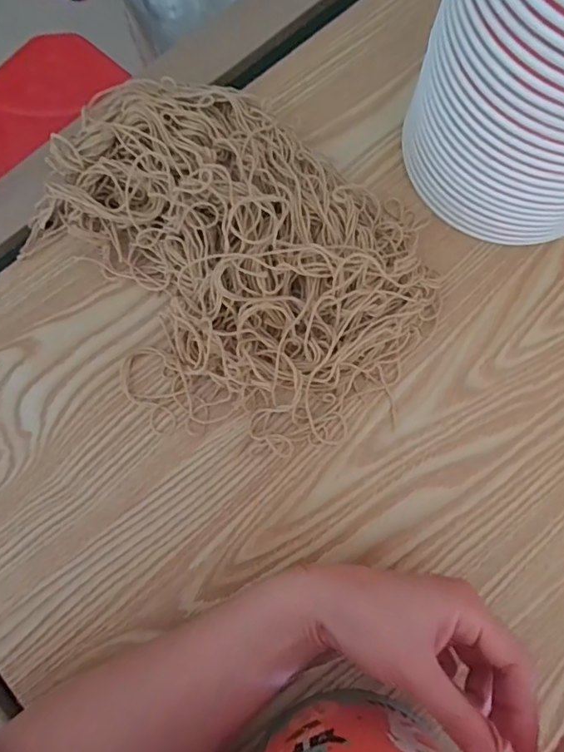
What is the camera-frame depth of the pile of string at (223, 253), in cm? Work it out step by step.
Edge pixels: (53, 136), (385, 388)
Real size across the view ≈ 28.1 cm
Apparent size = √((385 - 53)² + (388 - 136)²) = 417 px
Focal length ≈ 500 px
Depth = focal length · real size / apparent size = 500 · 28.1 / 417 = 33.7 cm
